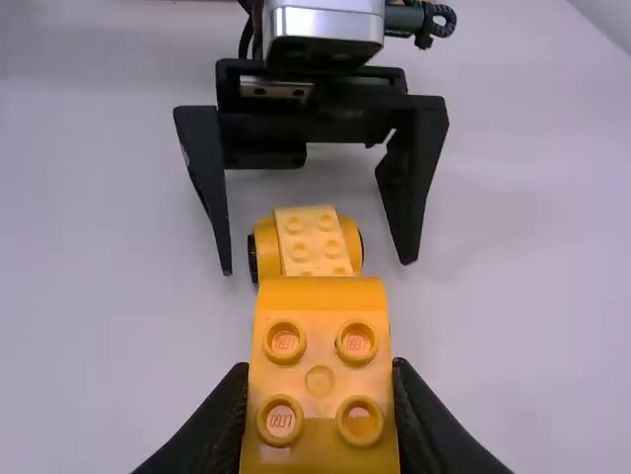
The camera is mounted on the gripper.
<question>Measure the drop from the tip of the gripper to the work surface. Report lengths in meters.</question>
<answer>0.098 metres</answer>
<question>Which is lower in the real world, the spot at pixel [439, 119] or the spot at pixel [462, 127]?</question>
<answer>the spot at pixel [462, 127]</answer>
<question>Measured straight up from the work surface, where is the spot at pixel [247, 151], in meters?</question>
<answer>0.037 metres</answer>
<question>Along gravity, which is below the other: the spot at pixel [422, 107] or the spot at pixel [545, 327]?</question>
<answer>the spot at pixel [545, 327]</answer>
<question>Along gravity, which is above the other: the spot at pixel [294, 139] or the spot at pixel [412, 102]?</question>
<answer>the spot at pixel [412, 102]</answer>
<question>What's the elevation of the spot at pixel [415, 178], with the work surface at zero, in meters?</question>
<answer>0.057 metres</answer>
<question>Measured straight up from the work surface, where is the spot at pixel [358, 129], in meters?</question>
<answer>0.057 metres</answer>
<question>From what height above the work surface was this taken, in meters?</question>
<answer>0.195 metres</answer>
